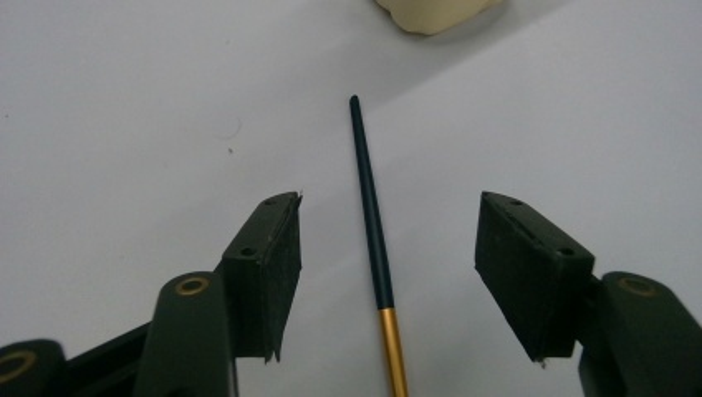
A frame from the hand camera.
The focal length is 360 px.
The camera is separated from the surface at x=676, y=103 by eighteen centimetres.
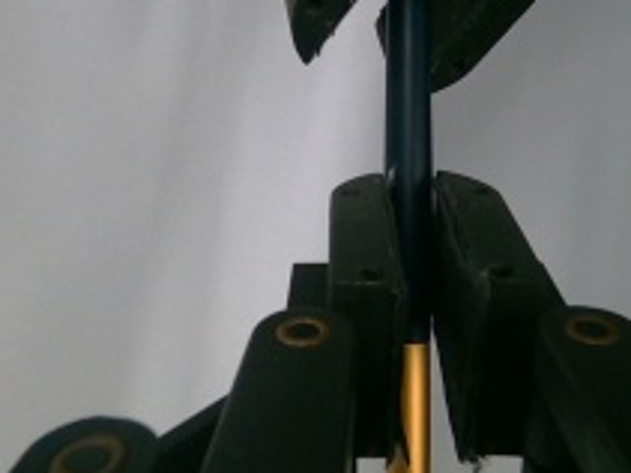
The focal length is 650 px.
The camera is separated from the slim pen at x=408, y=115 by nine centimetres.
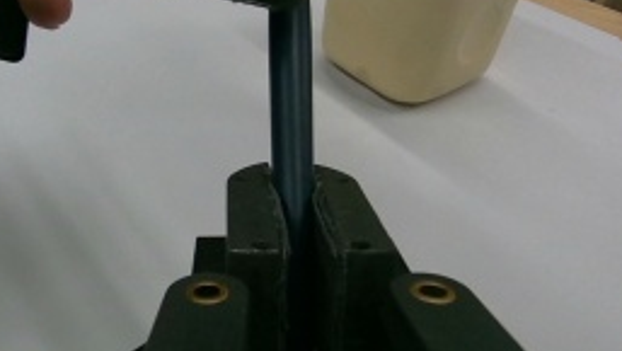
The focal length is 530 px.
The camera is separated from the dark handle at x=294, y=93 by eight centimetres.
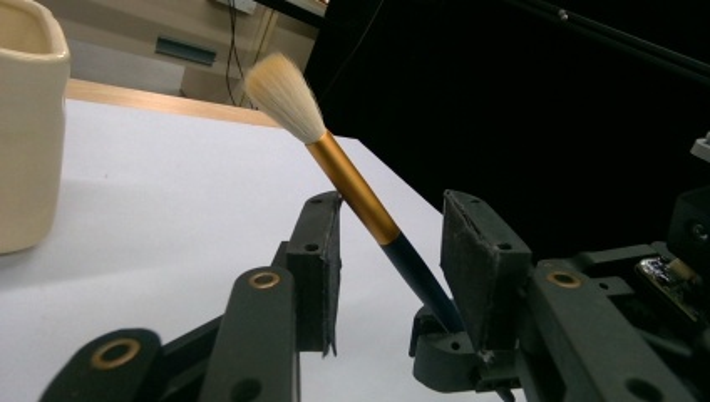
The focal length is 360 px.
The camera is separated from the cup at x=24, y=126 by fifteen centimetres.
